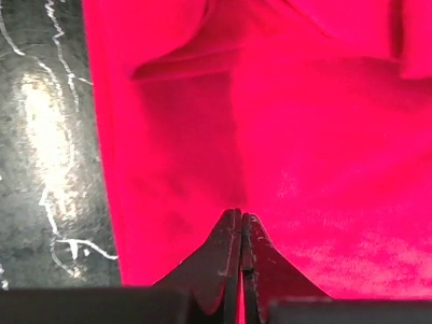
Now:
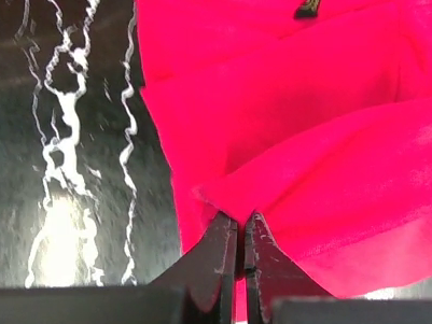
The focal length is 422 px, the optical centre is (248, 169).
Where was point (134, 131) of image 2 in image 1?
out of view
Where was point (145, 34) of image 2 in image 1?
out of view
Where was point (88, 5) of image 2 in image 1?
out of view
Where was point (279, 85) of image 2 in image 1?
out of view
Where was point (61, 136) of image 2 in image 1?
out of view
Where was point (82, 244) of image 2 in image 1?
out of view
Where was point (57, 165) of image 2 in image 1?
out of view
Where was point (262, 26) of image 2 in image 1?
out of view
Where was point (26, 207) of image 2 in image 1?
out of view
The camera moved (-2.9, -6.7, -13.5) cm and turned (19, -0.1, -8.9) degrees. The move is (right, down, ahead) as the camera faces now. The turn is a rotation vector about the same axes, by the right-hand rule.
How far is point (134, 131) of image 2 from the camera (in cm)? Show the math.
Same point in image 1: out of view, so can't triangulate
Estimated depth ≈ 27.0 cm
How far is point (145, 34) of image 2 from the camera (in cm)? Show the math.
Same point in image 1: out of view, so can't triangulate
Estimated depth ≈ 25.1 cm
